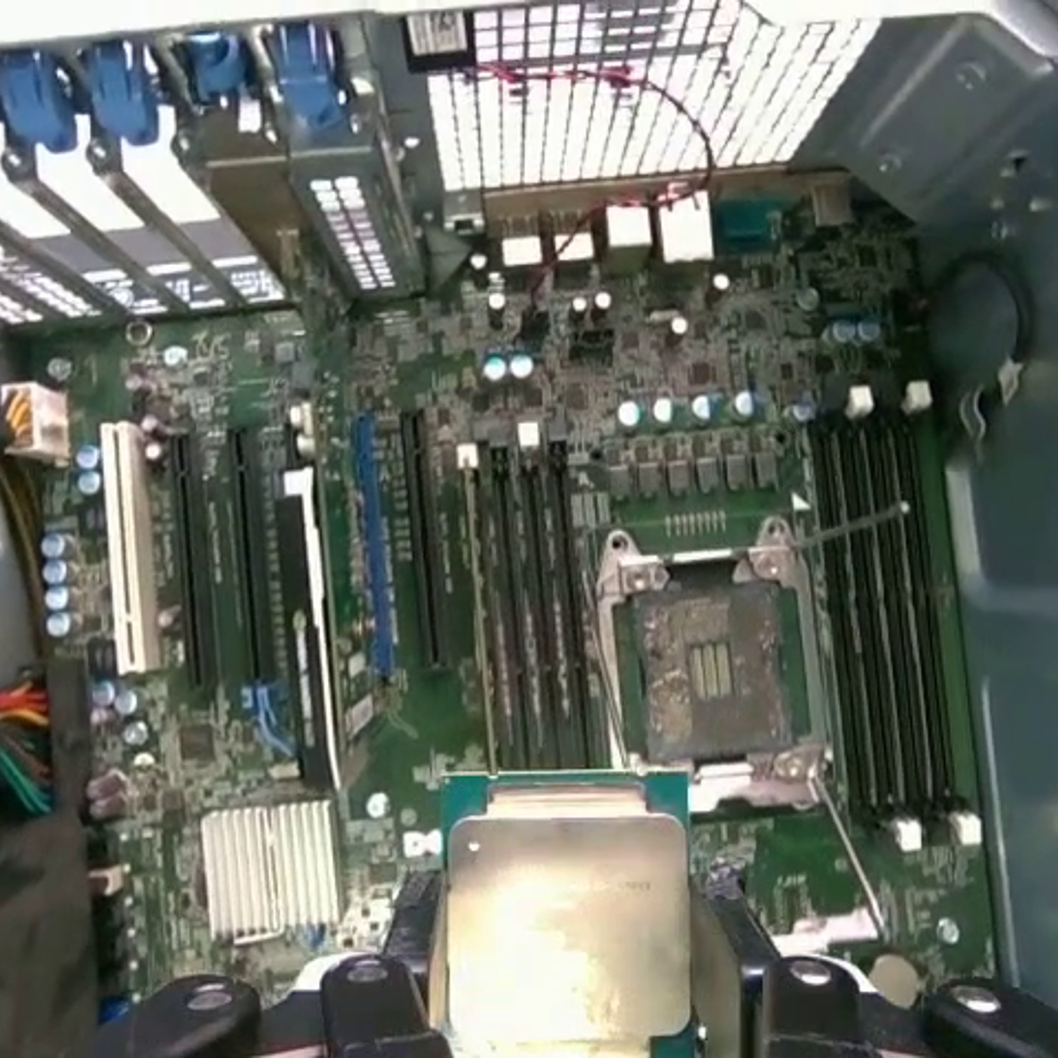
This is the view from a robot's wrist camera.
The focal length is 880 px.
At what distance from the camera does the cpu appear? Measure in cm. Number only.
15.1
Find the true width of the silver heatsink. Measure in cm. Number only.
4.5
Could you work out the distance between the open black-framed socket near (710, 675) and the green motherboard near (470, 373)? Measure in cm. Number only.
13.5
